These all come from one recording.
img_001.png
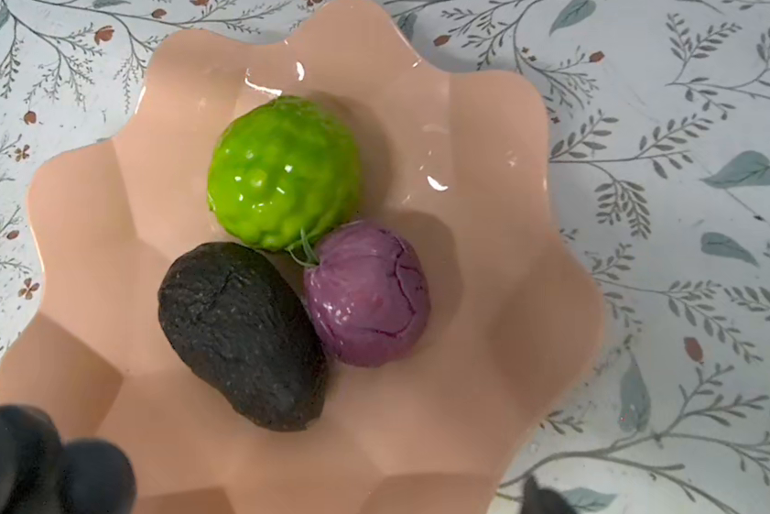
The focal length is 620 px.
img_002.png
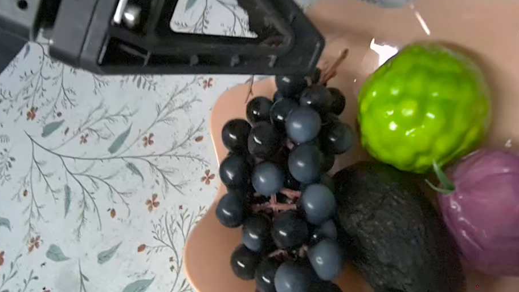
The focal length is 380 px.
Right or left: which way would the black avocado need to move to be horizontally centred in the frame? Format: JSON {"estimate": "left"}
